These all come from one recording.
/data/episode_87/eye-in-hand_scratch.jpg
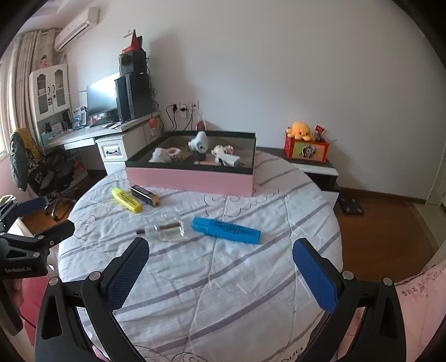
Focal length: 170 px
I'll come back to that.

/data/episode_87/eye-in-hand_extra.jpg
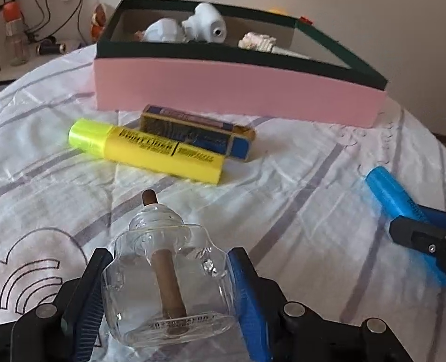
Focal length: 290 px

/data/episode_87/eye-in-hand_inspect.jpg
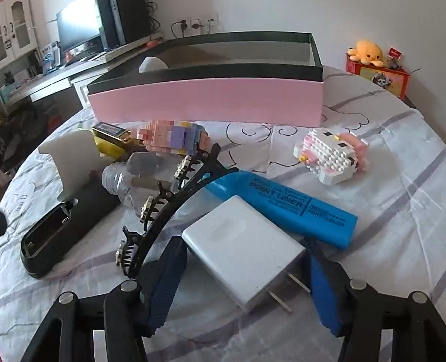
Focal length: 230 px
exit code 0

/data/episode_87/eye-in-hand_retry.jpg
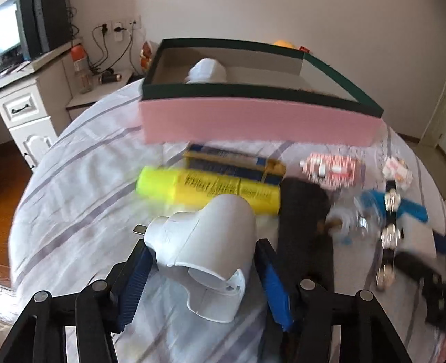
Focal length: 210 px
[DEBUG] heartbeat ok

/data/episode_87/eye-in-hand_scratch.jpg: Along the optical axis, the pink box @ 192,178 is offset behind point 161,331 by 19.6 centimeters.
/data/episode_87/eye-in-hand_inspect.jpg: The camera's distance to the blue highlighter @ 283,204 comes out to 12.1 centimeters.
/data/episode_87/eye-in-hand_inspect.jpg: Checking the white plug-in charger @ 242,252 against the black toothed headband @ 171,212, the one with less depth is the white plug-in charger.
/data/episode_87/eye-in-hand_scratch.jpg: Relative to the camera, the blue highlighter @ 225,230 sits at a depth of 23.2 centimeters.
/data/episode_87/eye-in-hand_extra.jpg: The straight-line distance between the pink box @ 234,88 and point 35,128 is 15.8 centimeters.
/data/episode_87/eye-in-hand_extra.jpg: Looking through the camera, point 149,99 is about 21.6 centimeters away.
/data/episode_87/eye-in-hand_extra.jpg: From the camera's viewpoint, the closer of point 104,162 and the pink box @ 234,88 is point 104,162.
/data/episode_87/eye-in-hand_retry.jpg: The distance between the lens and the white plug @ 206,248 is 8.3 centimeters.
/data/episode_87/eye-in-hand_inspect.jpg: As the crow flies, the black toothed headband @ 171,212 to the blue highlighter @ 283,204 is 6.1 centimeters.
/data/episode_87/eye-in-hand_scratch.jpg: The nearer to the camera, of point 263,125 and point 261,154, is point 261,154.
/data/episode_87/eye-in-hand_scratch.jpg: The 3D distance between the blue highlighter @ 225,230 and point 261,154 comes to 30.9 centimeters.
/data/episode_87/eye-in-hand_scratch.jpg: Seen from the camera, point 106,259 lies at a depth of 19.4 centimeters.
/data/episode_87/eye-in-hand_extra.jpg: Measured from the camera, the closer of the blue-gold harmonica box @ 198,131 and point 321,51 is the blue-gold harmonica box @ 198,131.
